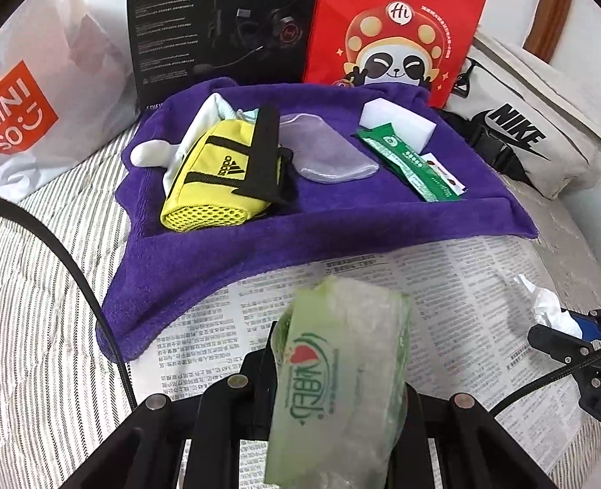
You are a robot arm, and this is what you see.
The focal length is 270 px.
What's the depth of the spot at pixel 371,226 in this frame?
173 mm

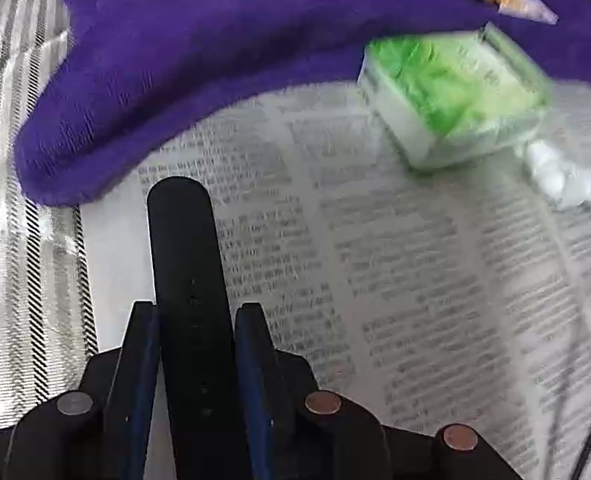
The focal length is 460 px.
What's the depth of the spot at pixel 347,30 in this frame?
164 mm

